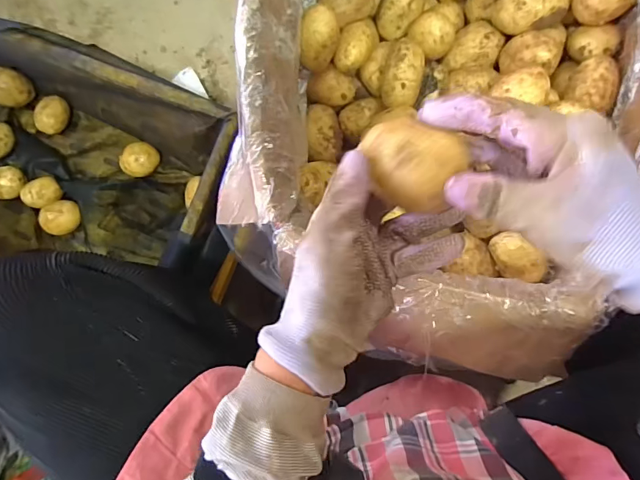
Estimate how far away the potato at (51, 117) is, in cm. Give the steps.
Edge pixels: (51, 95), (51, 135)
True size: about 7.3 cm
Size in pixels = 135 - 95 = 40 px
Focal length: about 430 px
Depth = focal length * true size / size in pixels = 430 * 7.3 / 40 = 78.5 cm
